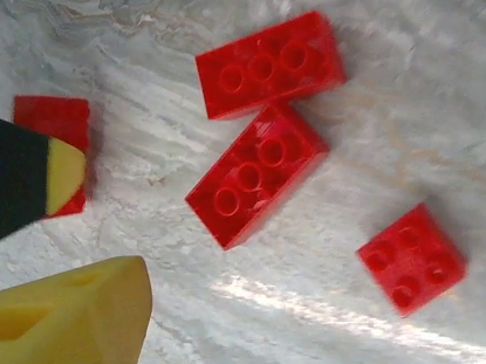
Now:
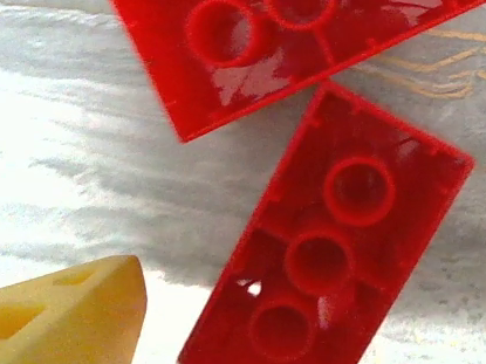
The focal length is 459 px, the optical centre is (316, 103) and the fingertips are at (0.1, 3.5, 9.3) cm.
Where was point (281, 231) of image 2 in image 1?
[237, 159]
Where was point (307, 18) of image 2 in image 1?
[265, 76]
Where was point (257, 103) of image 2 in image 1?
[239, 107]
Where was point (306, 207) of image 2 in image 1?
[248, 152]
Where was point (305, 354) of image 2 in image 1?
[232, 214]
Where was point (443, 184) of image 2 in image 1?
[304, 155]
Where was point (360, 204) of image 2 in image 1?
[270, 157]
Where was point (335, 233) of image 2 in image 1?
[257, 166]
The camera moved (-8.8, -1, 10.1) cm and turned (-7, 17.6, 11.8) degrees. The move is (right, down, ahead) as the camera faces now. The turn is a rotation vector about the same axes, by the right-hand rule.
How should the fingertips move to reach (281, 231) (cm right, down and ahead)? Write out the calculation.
Match in image 1: (237, 159)
Lens distortion: small
With the camera's turn undone = (237, 159) rotated by (7, -17.6, -11.8) degrees = (90, 137)
Disparity in x = 90 - 281 = -191 px
Pixels from centre = 90 - 316 = -226 px
Depth = (focal length × move right - pixels from centre × move ahead) / disparity = (459 × (-8.8) - (-226) × 10.1) / (-191) = (-4039.2 - (-2282.6)) / (-191) = -1756.6 / (-191) = 9.2 cm
Right of the camera = (x - centre x) × depth / focal length = (281 - 316) × 9.2 / 459 = -0.7 cm
Down from the camera = (y - centre y) × depth / focal length = (231 - 103) × 9.2 / 459 = 2.6 cm
Offset = (right, down, depth) - fingertips = (-0.7, 2.6, 9.2) - (0.1, 3.5, 9.3) = (-0.8, -0.9, -0.1) cm
Between the fingers? yes
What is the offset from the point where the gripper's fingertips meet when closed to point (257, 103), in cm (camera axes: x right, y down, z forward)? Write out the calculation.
Match in image 1: (239, 107)
Lens distortion: small
With the camera's turn undone = (239, 107) rotated by (7, -17.6, -11.8) degrees = (78, 81)
Disparity in x = 78 - 257 = -179 px
Pixels from centre = 78 - 316 = -238 px
Depth = (focal length × move right - pixels from centre × move ahead) / disparity = (459 × (-8.8) - (-238) × 10.1) / (-179) = (-4039.2 - (-2403.8)) / (-179) = -1635.4 / (-179) = 9.1 cm
Right of the camera = (x - centre x) × depth / focal length = (257 - 316) × 9.1 / 459 = -1.2 cm
Down from the camera = (y - centre y) × depth / focal length = (103 - 103) × 9.1 / 459 = 0.0 cm
Offset = (right, down, depth) - fingertips = (-1.2, 0.0, 9.1) - (0.1, 3.5, 9.3) = (-1.3, -3.5, -0.2) cm
Between the fingers? no
